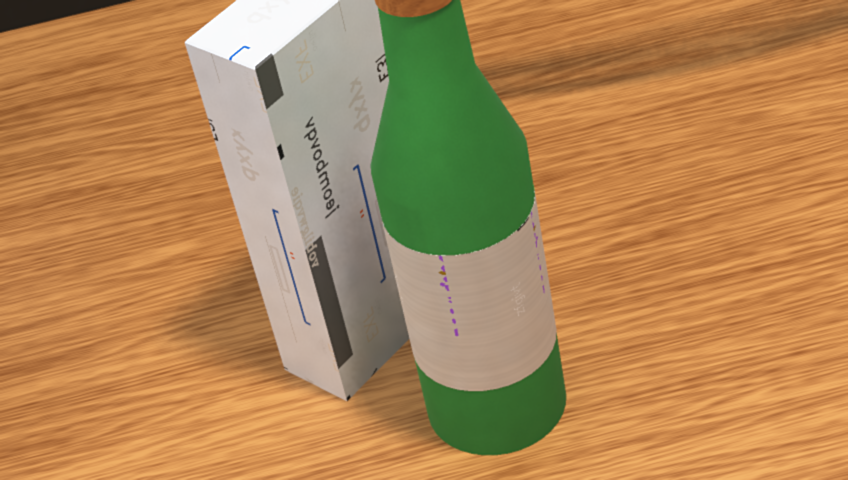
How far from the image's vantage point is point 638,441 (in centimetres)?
74.9

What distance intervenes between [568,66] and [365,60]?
244 millimetres

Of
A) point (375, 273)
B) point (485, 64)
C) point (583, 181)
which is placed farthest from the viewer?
point (485, 64)

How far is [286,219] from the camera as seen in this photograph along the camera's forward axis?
2.377 feet

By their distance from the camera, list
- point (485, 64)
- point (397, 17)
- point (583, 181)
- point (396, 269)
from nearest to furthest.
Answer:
point (397, 17) → point (396, 269) → point (583, 181) → point (485, 64)

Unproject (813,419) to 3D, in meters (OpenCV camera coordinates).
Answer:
(0.159, 0.073, 0.743)

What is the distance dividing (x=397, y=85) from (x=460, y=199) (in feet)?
0.157

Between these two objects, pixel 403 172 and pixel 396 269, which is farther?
pixel 396 269

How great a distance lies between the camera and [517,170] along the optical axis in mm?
672

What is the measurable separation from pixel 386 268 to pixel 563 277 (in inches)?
3.65

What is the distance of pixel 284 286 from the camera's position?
76.1 cm

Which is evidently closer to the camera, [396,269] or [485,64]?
[396,269]

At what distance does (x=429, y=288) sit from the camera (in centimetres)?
69.5

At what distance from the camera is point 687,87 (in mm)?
913

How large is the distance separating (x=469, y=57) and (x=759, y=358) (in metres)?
0.211

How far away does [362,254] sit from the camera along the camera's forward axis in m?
0.762

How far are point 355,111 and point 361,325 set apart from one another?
0.103 meters

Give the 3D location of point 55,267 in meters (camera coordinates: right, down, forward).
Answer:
(-0.180, 0.013, 0.889)

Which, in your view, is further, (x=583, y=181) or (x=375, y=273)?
(x=583, y=181)

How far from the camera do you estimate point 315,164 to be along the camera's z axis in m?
0.717

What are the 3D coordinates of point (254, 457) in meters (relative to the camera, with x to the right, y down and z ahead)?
(-0.072, 0.093, 0.776)

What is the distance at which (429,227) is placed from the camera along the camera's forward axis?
2.203 ft

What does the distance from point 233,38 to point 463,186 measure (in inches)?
4.17
